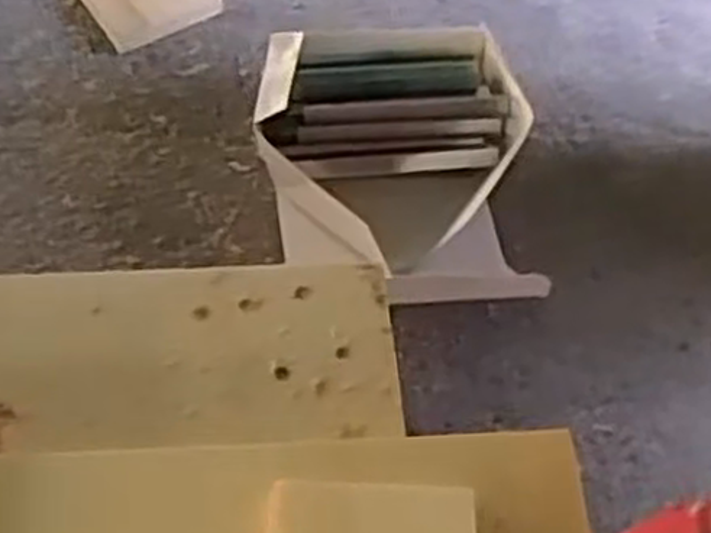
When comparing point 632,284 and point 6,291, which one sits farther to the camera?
point 632,284

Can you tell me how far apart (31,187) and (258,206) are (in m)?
0.130

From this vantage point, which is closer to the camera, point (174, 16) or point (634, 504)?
point (634, 504)

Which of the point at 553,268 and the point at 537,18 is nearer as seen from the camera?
the point at 553,268

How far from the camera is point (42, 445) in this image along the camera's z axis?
0.432 metres

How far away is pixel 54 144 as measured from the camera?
63.4 centimetres

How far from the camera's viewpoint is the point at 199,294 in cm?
47.1

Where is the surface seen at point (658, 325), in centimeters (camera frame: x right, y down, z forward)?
(16.6, 3.3, 62.1)

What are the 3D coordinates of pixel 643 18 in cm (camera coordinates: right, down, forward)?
(18.8, -16.3, 74.4)

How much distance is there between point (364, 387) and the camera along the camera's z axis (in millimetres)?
458

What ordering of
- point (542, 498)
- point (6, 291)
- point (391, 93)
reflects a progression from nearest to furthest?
1. point (542, 498)
2. point (6, 291)
3. point (391, 93)

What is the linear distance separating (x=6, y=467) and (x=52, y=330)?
74 millimetres

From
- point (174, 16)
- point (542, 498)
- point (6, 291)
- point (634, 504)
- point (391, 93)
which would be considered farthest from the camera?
point (174, 16)

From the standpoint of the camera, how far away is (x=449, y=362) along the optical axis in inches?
23.38

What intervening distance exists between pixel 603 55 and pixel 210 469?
43.5 cm

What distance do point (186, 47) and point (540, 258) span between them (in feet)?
0.832

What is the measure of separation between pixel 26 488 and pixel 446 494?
153mm

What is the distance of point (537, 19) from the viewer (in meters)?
0.737

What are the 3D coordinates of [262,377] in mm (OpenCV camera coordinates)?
(-39, 46, 456)

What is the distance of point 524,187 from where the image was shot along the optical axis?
2.152 ft

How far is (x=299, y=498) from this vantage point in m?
0.390

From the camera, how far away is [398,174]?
24.46 inches

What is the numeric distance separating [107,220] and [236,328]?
0.587 ft
